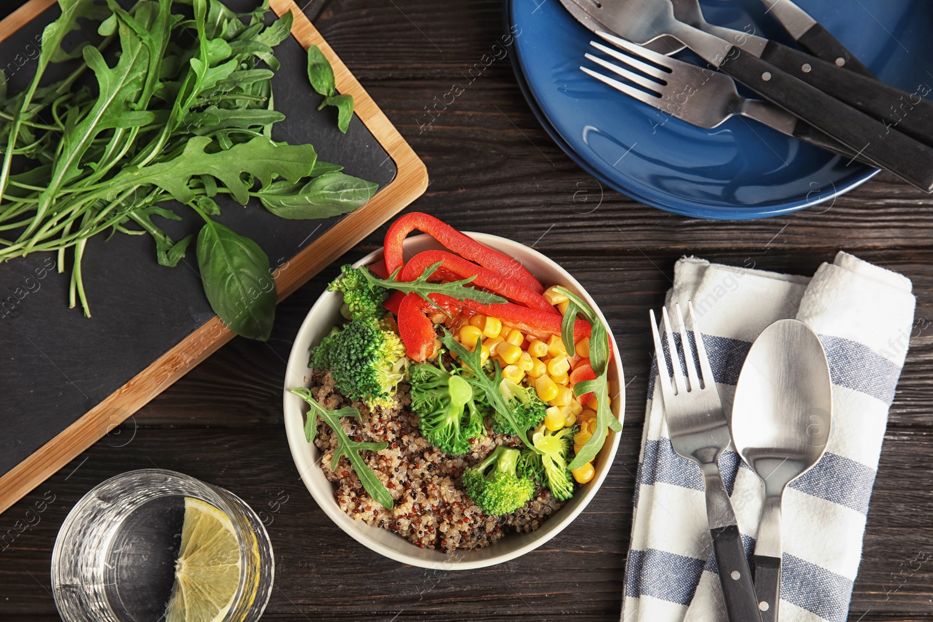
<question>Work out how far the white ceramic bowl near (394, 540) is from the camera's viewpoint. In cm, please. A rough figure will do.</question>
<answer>~35 centimeters</answer>
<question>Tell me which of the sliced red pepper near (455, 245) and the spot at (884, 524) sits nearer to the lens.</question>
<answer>The sliced red pepper near (455, 245)</answer>
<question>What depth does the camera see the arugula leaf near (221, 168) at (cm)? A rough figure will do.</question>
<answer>~34 centimeters</answer>
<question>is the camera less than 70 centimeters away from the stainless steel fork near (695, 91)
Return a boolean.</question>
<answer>True</answer>
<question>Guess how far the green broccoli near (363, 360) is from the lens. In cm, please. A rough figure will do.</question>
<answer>~32 centimeters</answer>
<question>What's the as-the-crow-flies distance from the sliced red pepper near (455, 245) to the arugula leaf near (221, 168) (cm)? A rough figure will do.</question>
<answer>~11 centimeters</answer>
